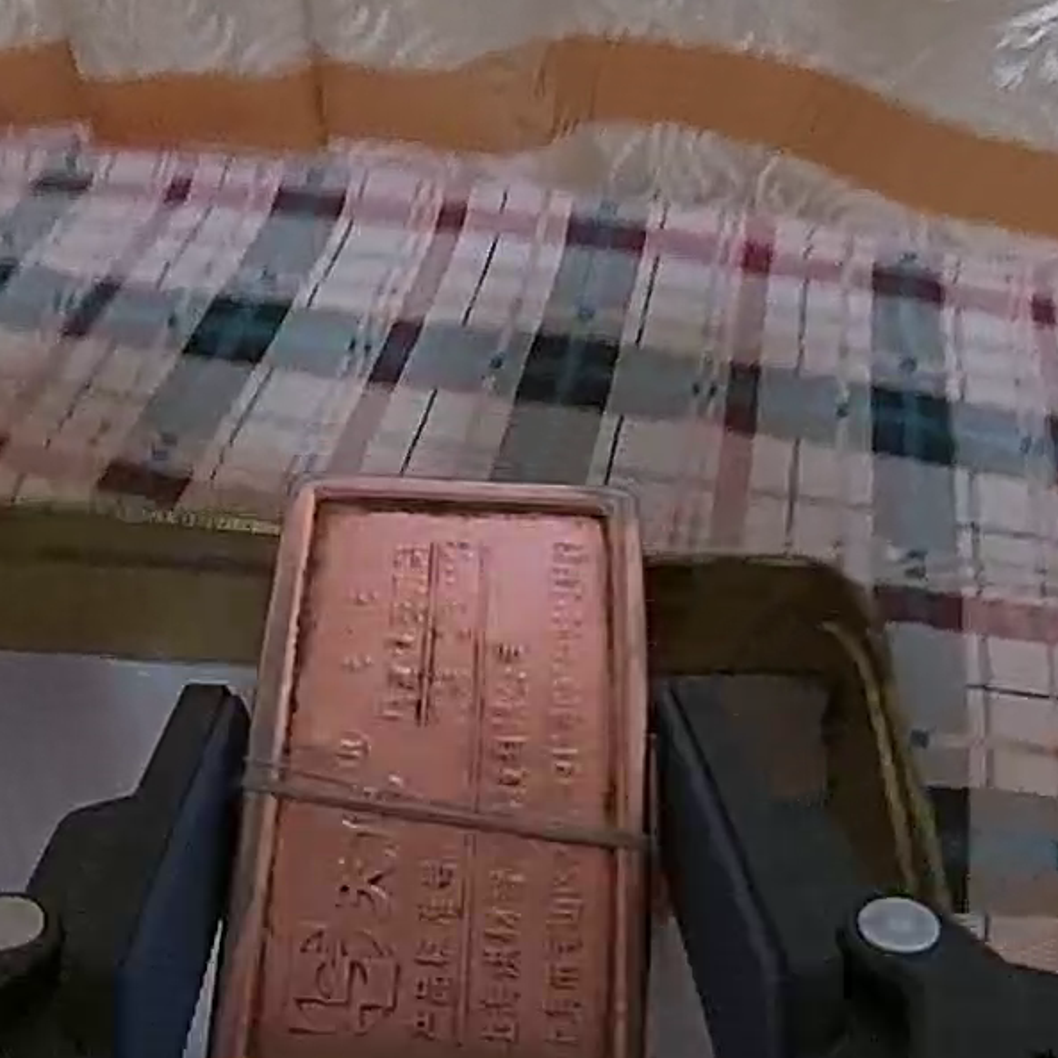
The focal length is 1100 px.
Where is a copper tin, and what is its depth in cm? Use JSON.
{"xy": [432, 976], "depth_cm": 9.4}
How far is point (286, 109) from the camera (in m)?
0.318
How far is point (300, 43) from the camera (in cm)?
30.1
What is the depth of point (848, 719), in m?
0.157
